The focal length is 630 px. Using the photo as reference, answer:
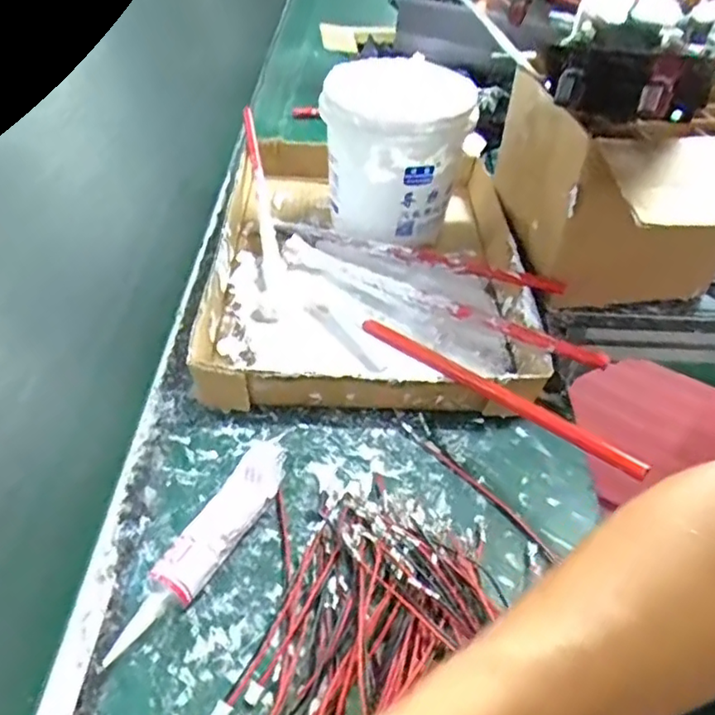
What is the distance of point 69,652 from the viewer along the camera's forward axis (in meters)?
0.31

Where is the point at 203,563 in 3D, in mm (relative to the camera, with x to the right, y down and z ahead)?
(-79, 106, 322)

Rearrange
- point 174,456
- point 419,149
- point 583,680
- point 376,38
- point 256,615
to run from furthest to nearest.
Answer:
point 376,38, point 419,149, point 174,456, point 256,615, point 583,680

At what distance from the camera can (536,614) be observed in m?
0.23

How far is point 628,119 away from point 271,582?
0.36m

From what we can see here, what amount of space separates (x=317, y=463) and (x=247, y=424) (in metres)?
0.06

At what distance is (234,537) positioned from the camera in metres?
0.34

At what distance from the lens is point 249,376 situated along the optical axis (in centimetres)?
39.5

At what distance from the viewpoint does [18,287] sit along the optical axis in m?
1.11

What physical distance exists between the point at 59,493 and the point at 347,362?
0.89 metres

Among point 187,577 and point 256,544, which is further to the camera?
point 256,544

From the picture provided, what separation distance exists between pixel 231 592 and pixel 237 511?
4.2cm

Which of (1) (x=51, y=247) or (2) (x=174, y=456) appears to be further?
(1) (x=51, y=247)

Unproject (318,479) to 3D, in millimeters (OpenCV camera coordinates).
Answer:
(-24, 74, 380)

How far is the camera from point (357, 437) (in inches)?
15.99

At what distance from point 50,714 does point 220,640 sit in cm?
8.1

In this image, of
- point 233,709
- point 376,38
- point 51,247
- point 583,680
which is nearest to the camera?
point 583,680

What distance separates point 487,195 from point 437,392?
27.6 cm

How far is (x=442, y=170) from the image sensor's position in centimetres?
52.2

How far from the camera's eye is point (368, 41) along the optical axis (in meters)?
0.78

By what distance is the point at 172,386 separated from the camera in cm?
43.3

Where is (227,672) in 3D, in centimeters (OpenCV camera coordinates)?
(-6.3, 15.2, 30.2)

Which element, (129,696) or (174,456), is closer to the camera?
(129,696)
